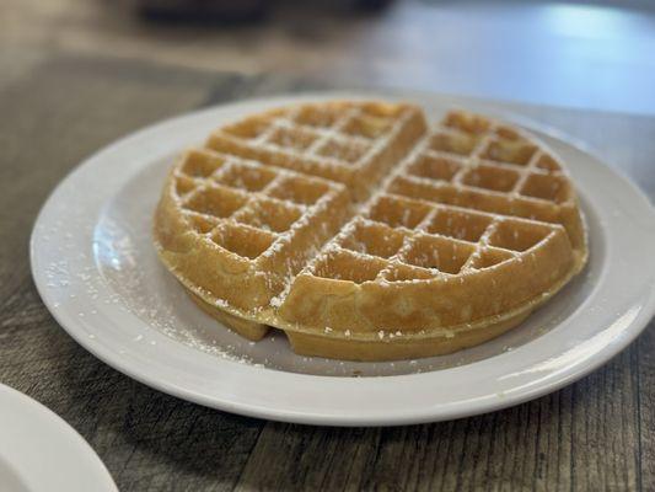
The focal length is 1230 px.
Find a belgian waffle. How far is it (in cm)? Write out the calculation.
Position in the image: (369, 228)
Opposite edges: (155, 224), (583, 231)
Size in the image = √((583 - 155)² + (231 - 224)²) = 428 px
Physical size ≈ 17.8 cm
Depth = focal length × physical size / size in the image = 1230 × 17.8 / 428 = 51.2 cm
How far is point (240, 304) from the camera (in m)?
0.479
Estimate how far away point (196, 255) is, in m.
0.493
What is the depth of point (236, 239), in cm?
50.8
